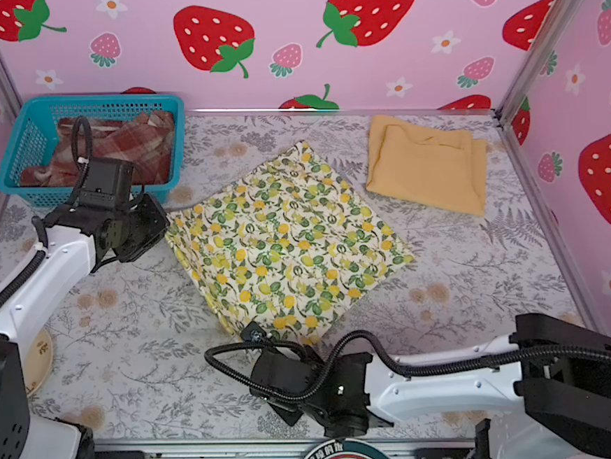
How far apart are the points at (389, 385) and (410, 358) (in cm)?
3.8
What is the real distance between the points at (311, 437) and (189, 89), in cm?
76.9
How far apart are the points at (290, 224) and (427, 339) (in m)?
0.321
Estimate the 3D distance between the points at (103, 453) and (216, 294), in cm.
29.5
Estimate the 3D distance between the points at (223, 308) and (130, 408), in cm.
21.7
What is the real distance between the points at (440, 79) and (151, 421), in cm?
95.3
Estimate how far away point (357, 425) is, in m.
0.585
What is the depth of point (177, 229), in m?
0.947
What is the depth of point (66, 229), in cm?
60.2
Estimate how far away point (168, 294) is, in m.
0.948
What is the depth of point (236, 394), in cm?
83.5
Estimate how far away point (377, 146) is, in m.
1.155
